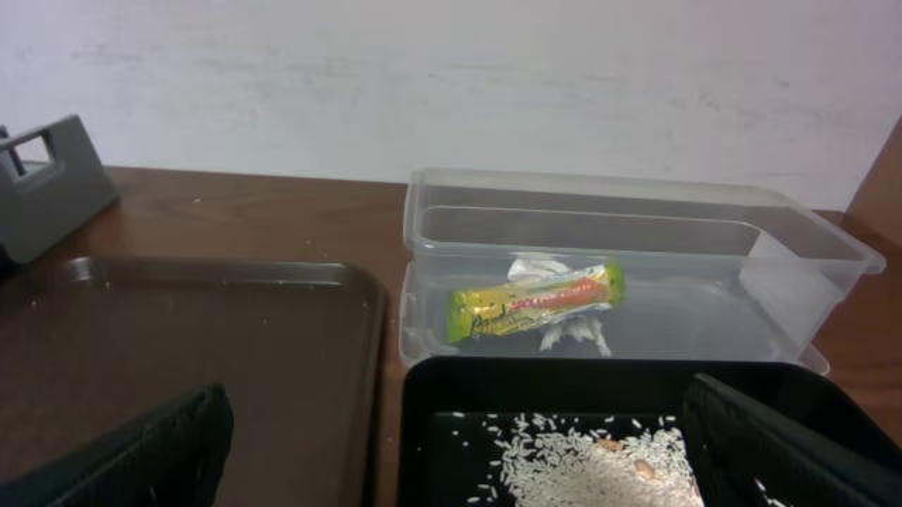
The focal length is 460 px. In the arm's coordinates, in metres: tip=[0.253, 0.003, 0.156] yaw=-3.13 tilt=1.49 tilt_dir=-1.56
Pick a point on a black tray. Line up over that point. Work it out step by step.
Black tray: at (589, 389)
Spot straight below the gripper: below the image
Gap right in the image ~ 0.096 m
Gap up in the image ~ 0.148 m
Image right, in the arm's axes = (cos(yaw), sin(yaw)) = (cos(-3.13), sin(-3.13)) = (-1.000, -0.012)
Image up, in the arm's axes = (-sin(yaw), cos(yaw)) = (0.012, -1.000)
Move = gap right * image right + gap up * image up = 0.096 * (-1.000, -0.012) + 0.148 * (0.012, -1.000) = (-0.094, -0.149) m
Target = tip + move = (0.253, 0.003) + (-0.094, -0.149) = (0.159, -0.146) m
Length of the move = sqrt((-0.094)**2 + (-0.149)**2) = 0.176 m
Lined up to begin with (within 0.02 m)? 0.176 >= 0.02, so no
